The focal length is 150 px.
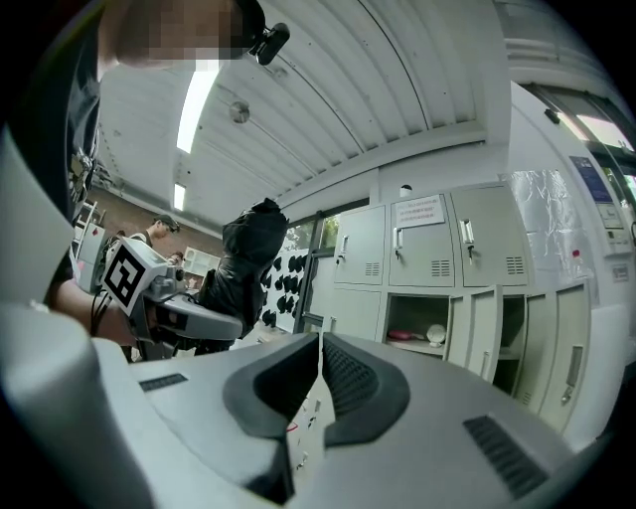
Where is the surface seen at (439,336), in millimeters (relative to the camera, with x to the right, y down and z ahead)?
(546, 366, 532)

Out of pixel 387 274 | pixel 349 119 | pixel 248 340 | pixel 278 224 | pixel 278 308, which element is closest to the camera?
pixel 278 224

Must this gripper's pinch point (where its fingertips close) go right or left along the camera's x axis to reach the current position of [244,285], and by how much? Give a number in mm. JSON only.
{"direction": "left", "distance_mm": 90}

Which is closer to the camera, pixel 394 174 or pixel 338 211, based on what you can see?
pixel 394 174

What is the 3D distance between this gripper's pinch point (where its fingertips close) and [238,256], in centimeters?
13.6

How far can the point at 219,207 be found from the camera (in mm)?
3170

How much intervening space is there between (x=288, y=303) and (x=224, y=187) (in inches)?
97.37

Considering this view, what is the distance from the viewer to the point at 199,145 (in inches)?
59.39

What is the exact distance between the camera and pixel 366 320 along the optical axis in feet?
2.031

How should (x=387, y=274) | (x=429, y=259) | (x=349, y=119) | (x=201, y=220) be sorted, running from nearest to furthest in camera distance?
1. (x=429, y=259)
2. (x=387, y=274)
3. (x=349, y=119)
4. (x=201, y=220)

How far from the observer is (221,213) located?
11.349 ft

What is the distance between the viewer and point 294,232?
8.885 ft

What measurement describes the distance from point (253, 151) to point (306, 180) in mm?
853

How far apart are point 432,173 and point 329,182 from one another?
3.918 feet

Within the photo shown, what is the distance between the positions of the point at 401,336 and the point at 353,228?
2.042 ft

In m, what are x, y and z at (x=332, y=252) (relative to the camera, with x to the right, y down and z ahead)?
(0.152, -0.057, 1.885)

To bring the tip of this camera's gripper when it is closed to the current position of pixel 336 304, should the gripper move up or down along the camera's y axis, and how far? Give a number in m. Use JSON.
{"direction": "down", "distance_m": 0.194}

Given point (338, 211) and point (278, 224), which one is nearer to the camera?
point (278, 224)

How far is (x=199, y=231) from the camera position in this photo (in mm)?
3852

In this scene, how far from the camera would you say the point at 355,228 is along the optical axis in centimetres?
83.3

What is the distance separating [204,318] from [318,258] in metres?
1.939

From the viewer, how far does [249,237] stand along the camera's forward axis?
183mm

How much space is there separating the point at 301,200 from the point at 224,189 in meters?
1.656

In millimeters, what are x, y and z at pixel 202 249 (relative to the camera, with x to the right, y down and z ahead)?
(-3587, -229, 3880)

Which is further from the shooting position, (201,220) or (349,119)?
(201,220)

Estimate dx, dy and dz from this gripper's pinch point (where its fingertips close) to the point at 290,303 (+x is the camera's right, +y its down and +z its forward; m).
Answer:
(-0.442, 0.661, 2.088)

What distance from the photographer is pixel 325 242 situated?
211.1 centimetres
